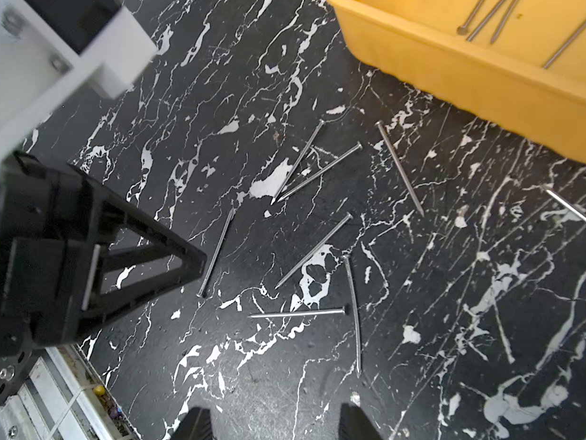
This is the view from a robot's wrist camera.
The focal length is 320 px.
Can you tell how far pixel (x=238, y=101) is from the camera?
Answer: around 0.311 metres
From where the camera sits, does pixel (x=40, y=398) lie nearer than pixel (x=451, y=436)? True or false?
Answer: false
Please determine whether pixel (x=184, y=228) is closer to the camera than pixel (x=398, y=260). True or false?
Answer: false
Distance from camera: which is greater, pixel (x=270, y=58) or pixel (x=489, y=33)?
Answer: pixel (x=270, y=58)
